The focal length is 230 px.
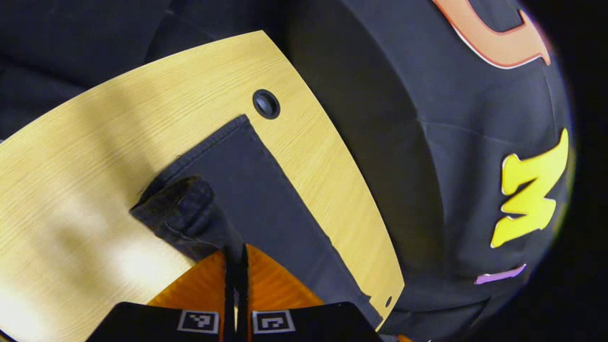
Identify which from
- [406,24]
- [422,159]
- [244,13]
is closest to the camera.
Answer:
[406,24]

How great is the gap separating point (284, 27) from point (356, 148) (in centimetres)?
35.8

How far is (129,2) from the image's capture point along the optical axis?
23.6 cm

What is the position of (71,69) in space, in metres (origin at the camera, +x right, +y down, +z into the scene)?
(-0.559, -0.295, 0.287)

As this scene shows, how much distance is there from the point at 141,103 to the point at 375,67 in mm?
421

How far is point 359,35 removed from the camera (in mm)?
367

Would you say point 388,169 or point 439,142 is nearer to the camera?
point 439,142

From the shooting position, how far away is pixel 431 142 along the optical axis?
45.0cm

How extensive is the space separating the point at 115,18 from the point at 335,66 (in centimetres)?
50.5

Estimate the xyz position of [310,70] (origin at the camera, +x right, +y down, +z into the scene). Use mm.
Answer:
(25, -248, 462)

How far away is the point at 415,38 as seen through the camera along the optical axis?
0.323m

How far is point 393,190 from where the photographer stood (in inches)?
22.28

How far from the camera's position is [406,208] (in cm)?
56.3

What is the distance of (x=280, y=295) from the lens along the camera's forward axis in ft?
0.281

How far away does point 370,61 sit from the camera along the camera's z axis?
402mm

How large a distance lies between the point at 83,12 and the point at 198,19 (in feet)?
0.938

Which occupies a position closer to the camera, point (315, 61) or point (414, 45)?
point (414, 45)

